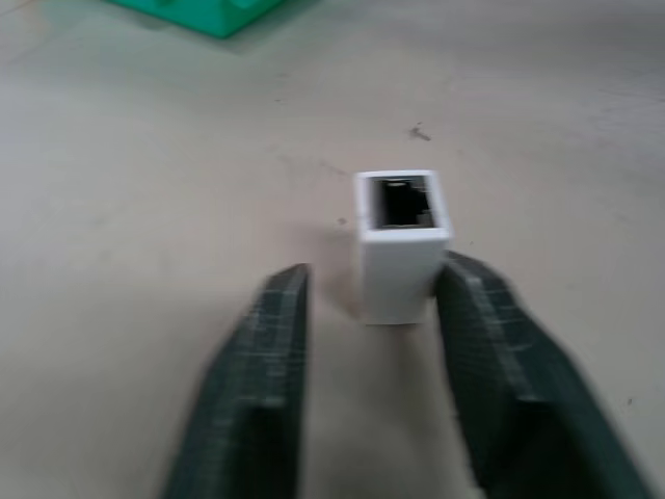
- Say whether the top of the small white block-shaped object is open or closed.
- The top of the white object is open, showing a dark hollow inside.
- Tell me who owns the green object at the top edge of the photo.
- The photo doesn't show who owns the green object, so I can't tell.
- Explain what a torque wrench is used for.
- A torque wrench is used to tighten bolts or nuts to a specific torque.
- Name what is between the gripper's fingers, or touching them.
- A small white block-shaped object with a dark opening
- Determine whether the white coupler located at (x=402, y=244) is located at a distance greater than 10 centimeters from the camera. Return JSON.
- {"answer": false}
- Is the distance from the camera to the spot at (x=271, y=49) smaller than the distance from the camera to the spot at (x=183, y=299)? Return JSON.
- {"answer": false}
